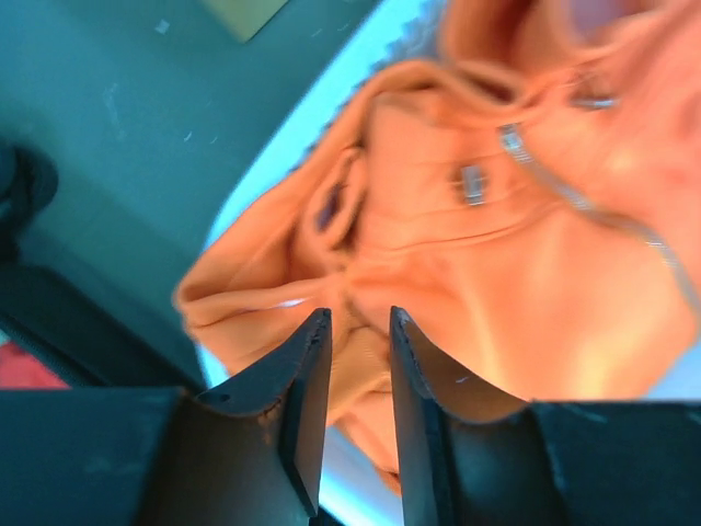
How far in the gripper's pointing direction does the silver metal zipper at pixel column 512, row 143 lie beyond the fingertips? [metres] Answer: 0.129 metres
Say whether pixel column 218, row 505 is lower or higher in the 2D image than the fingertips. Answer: lower
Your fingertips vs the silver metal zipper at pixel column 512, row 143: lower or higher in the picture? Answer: lower
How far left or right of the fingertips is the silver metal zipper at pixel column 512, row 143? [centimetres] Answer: 8.7 centimetres to the right
